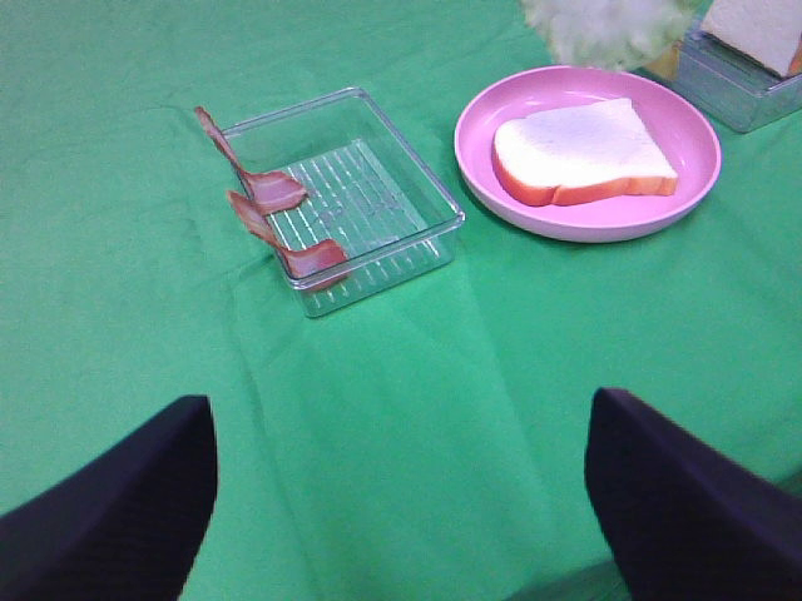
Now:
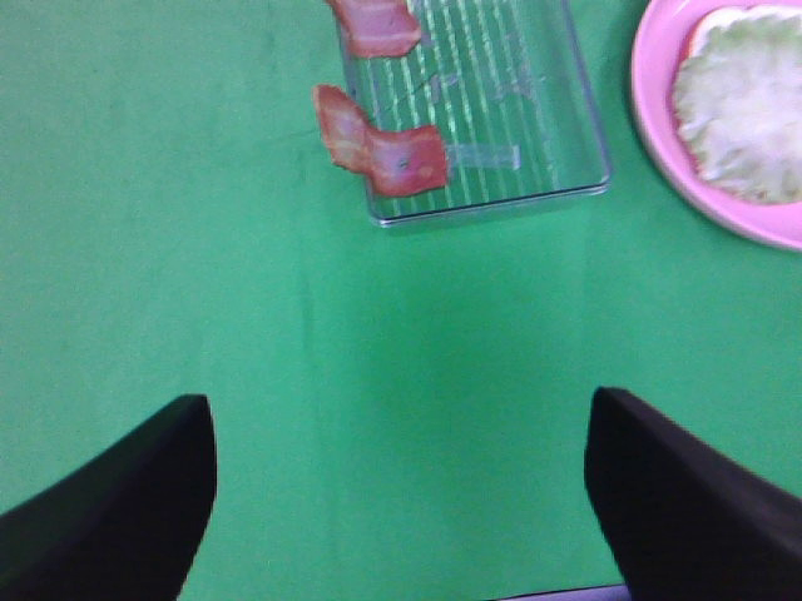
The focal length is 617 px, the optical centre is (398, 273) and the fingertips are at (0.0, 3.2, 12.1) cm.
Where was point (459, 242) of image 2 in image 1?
[371, 309]
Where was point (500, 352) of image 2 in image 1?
[430, 382]
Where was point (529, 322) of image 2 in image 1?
[447, 350]
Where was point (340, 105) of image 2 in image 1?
[249, 206]
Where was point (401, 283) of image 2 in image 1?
[331, 351]
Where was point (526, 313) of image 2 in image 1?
[442, 344]
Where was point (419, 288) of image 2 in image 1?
[347, 351]
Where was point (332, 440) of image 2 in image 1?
[296, 504]
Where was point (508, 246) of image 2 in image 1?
[412, 301]
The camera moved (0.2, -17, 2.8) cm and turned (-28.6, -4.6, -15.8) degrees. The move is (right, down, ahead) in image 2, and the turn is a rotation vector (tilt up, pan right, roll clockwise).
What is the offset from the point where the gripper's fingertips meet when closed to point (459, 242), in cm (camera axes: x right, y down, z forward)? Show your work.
Match in image 1: (371, 309)
Lens distortion: small
Without the rotation = (371, 309) rotated by (28.6, 4.6, 15.8) degrees = (457, -17)
Disparity in y = -17 - 242 = -259 px
Pixels from centre = -17 - 273 = -290 px
Depth = (focal length * move down - pixels from centre * move ahead) / disparity = (617 * (-17) - (-290) * 2.8) / (-259) = (-10489 - (-812)) / (-259) = -9677 / (-259) = 37.4 cm
Right of the camera = (x - centre x) * depth / focal length = (459 - 398) * 37.4 / 617 = 3.7 cm
Down from the camera = (y - centre y) * depth / focal length = (242 - 273) * 37.4 / 617 = -1.9 cm
Offset = (right, down, depth) - fingertips = (3.7, -1.9, 37.4) - (0.0, 3.2, 12.1) = (3.7, -5.1, 25.3) cm
Is that point where the fingertips would close? no
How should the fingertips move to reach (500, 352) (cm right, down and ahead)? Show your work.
Match in image 1: (430, 382)
Lens distortion: small
Without the rotation = (430, 382) rotated by (28.6, 4.6, 15.8) degrees = (494, 82)
Disparity in y = 82 - 352 = -270 px
Pixels from centre = 82 - 273 = -191 px
Depth = (focal length * move down - pixels from centre * move ahead) / disparity = (617 * (-17) - (-191) * 2.8) / (-270) = (-10489 - (-534.8)) / (-270) = -9954.2 / (-270) = 36.9 cm
Right of the camera = (x - centre x) * depth / focal length = (500 - 398) * 36.9 / 617 = 6.1 cm
Down from the camera = (y - centre y) * depth / focal length = (352 - 273) * 36.9 / 617 = 4.7 cm
Offset = (right, down, depth) - fingertips = (6.1, 4.7, 36.9) - (0.0, 3.2, 12.1) = (6.1, 1.5, 24.8) cm
Is that point where the fingertips would close? no
